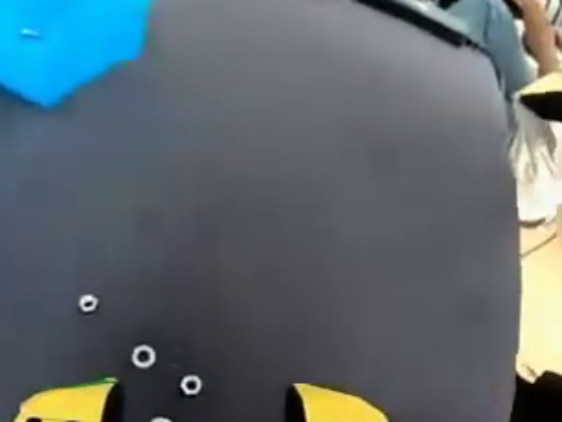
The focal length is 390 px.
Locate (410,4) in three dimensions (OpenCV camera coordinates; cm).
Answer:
(20.4, -30.0, 49.8)

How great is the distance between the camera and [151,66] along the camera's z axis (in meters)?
0.291

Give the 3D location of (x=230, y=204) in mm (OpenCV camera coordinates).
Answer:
(-28, -4, 217)

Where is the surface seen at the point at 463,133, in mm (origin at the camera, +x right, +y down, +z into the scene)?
(179, -74, 342)

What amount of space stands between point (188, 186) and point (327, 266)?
0.297ft

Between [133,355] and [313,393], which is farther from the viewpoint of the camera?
[133,355]

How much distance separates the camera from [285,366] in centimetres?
16.6

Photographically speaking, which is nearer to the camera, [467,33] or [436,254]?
[436,254]

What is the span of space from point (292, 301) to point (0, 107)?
247 mm

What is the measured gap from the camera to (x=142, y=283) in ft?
0.570

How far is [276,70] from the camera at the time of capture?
32.5cm

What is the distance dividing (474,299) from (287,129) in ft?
0.560

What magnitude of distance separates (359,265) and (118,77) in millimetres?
223

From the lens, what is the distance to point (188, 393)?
145 mm

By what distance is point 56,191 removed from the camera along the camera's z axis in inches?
7.62

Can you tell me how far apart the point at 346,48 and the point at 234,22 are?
122 millimetres

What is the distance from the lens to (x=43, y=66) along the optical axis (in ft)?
0.691

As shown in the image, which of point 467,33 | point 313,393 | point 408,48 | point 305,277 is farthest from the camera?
point 467,33

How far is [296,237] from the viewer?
214mm

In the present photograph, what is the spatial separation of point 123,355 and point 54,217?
8.7cm

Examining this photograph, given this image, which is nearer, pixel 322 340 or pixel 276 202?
pixel 322 340

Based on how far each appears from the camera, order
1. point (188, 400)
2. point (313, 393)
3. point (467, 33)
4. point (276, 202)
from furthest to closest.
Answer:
point (467, 33)
point (276, 202)
point (188, 400)
point (313, 393)

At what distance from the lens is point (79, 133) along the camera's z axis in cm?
22.6
